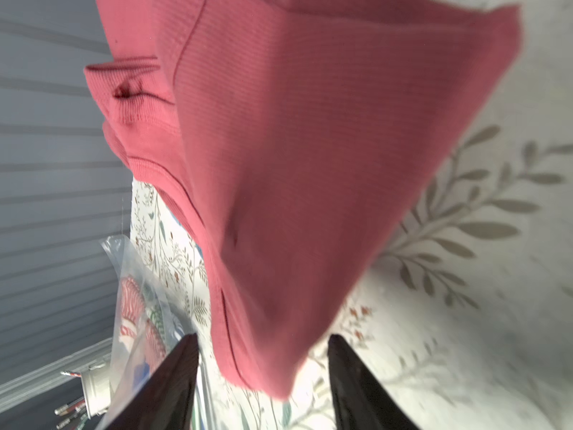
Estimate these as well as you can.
How far does the camera sit from point (269, 406)? Roughly is fine.
Answer:
189 millimetres
how far point (230, 128) from point (309, 36)
Roughly is fine.
Answer:
46 millimetres
i need the depth for point (230, 128)
Roughly is fine.
Answer:
106 millimetres
Work out how far point (535, 246) is from the camera's viewpoint. Roughly is fine.
Answer:
75 millimetres
If I'm looking through this camera, how far away is point (130, 47)? Roughly is fine.
Answer:
159 millimetres
Point (441, 399) — depth? Roughly is fine.
Answer:
99 millimetres
How far is point (343, 109) from point (269, 406)? Roughly is fine.
Answer:
205 millimetres
Give me the depth of point (309, 36). Roughly is fine.
Answer:
88 millimetres
